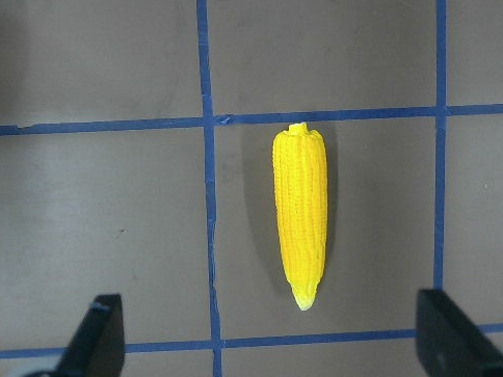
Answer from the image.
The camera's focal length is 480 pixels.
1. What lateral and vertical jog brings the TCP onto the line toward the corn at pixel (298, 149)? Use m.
right by 0.048 / up by 0.010
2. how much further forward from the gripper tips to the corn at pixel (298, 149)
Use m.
0.290
